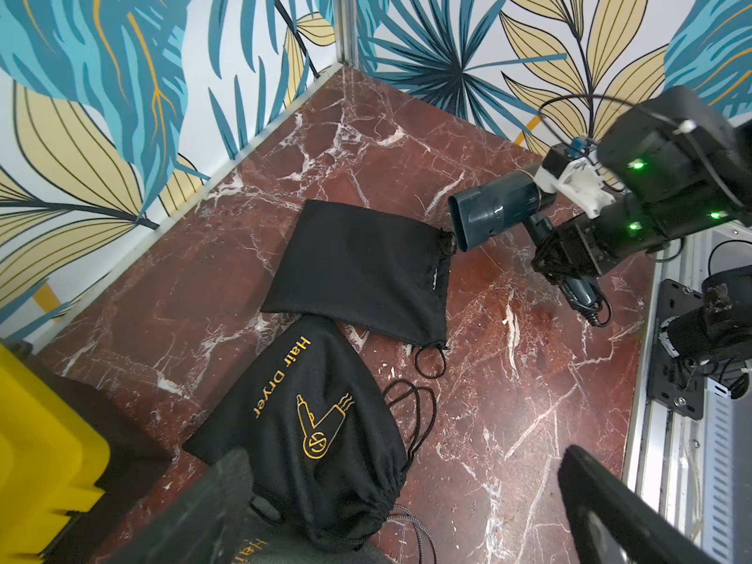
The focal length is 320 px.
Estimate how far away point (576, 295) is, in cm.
42.6
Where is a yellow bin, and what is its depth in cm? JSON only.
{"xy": [31, 455], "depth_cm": 21.1}
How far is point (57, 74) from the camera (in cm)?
33.0
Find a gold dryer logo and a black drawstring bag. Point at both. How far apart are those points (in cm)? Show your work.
Gold dryer logo: at (319, 433), depth ≈ 33.3 cm
Black drawstring bag: at (363, 271), depth ≈ 45.5 cm
Offset across the image ≈ 16.6 cm
Depth offset = 45.5 - 33.3 = 12.2 cm
Straight-line distance = sqrt(offset across the image^2 + depth offset^2) = sqrt(16.6^2 + 12.2^2) = 20.6 cm
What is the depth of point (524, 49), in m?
0.568
